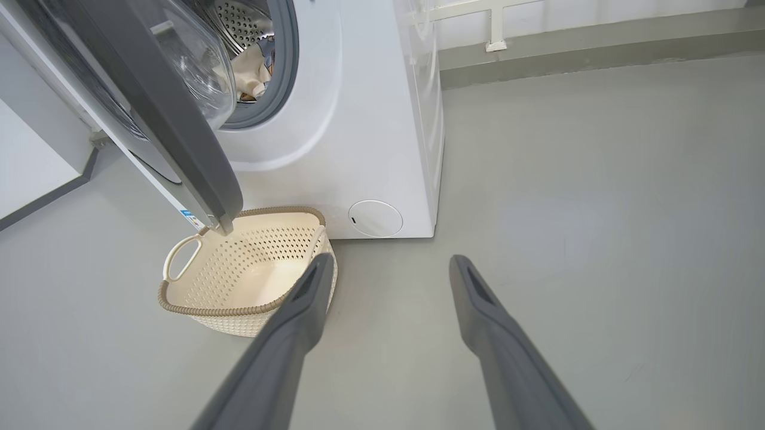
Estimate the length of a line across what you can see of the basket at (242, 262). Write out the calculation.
True size ≈ 23.8 cm
Edge pixels: (190, 316), (298, 206)
Size in pixels = √((298 − 190)² + (316 − 206)²) = 154 px
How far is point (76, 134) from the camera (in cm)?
126.7
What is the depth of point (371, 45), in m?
0.33
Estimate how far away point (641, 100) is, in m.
0.74
